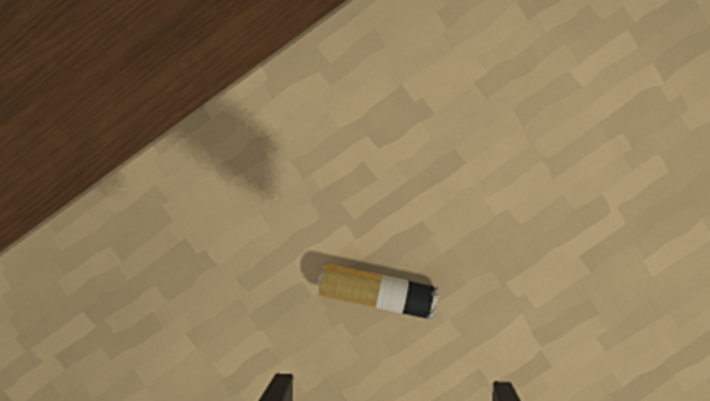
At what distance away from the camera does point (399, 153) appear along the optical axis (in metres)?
0.26

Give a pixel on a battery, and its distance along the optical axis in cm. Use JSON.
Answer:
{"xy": [378, 290], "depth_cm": 26.0}

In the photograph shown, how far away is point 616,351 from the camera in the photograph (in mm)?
269

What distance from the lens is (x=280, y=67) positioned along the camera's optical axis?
0.26 metres

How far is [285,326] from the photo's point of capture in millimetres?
282

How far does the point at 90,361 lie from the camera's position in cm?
29.4

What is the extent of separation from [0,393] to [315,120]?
0.19 metres

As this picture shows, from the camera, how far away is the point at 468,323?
274 millimetres

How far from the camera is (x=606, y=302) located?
0.27 m

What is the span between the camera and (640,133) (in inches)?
9.89

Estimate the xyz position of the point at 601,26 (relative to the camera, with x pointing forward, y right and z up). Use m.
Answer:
(0.245, 0.104, 0.073)

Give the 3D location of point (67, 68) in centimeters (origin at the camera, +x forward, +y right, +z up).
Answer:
(112.1, -51.2, 23.9)
